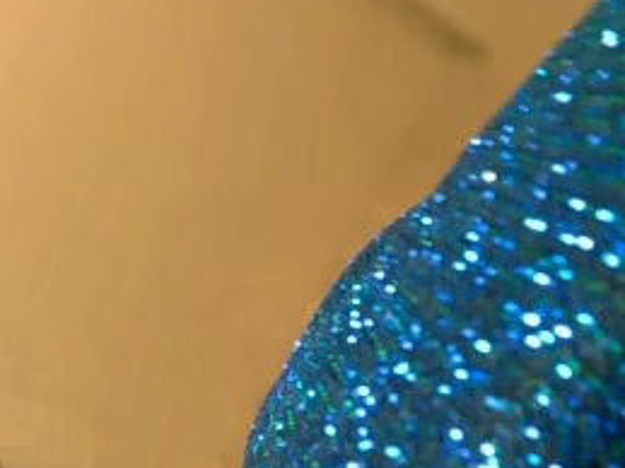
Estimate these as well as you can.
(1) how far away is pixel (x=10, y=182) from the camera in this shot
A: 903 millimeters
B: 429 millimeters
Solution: A: 903 millimeters
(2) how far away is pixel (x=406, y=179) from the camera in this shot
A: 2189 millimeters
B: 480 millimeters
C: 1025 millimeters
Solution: C: 1025 millimeters
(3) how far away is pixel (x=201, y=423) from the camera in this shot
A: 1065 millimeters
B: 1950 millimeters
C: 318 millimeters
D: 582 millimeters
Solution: A: 1065 millimeters
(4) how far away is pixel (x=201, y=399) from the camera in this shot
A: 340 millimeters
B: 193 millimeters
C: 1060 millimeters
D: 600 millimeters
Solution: C: 1060 millimeters
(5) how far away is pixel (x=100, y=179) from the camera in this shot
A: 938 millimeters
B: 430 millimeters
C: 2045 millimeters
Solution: A: 938 millimeters
